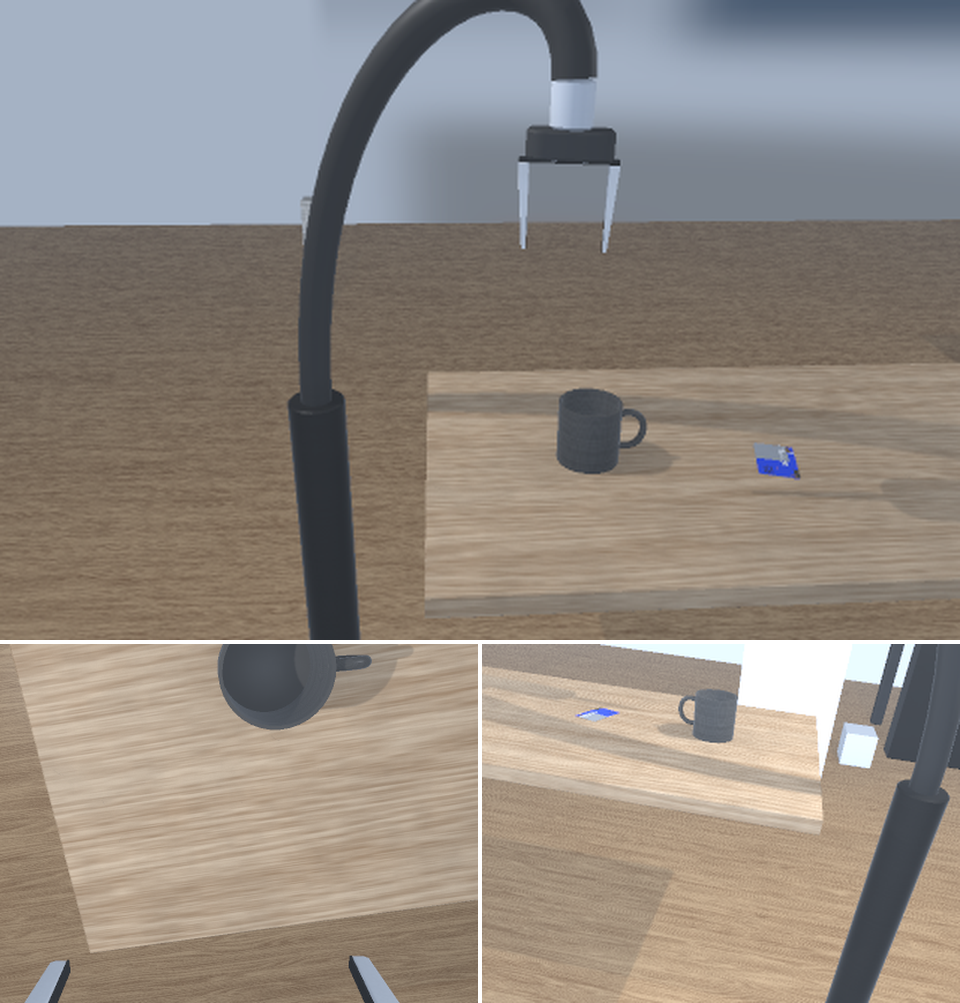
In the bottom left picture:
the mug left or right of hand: right
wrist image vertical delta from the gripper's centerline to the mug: up 8 cm
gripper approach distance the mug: 32 cm
